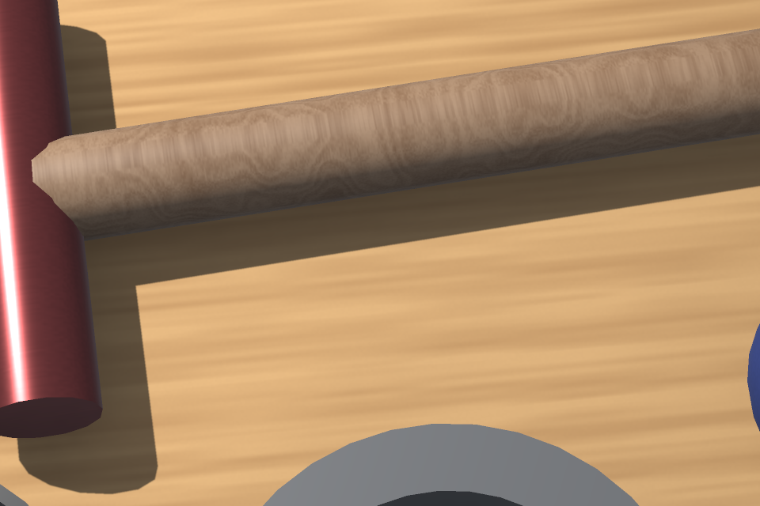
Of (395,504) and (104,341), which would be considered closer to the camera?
(395,504)

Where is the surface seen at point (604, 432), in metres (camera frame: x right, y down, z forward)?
(0.051, 0.041, 0.399)

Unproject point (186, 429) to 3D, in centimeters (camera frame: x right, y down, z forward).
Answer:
(-4.4, 4.1, 40.1)

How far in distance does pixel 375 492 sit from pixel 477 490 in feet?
0.07

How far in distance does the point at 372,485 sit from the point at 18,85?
0.13 m

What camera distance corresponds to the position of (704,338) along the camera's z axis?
40.7 centimetres

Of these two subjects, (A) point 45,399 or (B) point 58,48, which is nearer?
(A) point 45,399

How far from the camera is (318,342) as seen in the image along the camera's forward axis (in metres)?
0.41

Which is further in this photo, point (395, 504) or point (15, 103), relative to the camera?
point (15, 103)

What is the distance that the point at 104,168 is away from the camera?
1.307ft

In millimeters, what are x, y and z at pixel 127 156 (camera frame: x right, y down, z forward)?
(-58, -22, 400)

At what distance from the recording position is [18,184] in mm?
396

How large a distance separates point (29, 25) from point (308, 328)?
98mm

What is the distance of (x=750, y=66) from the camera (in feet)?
1.33

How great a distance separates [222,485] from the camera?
0.40 m

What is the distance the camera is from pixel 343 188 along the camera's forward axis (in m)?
0.41

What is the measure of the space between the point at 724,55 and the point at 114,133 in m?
0.14

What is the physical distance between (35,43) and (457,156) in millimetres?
104

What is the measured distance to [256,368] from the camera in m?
0.41

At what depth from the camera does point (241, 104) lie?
43.3cm

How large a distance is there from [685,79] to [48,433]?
16.8 centimetres
